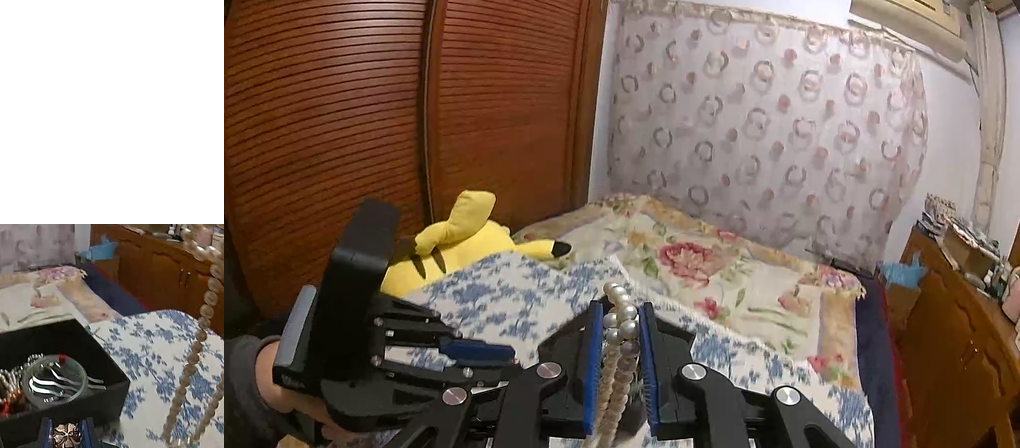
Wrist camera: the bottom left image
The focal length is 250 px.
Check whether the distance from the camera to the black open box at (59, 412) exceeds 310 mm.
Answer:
no
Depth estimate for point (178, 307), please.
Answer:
1610 mm
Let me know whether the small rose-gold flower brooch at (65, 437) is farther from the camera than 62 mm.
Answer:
yes
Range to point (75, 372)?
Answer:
270 mm
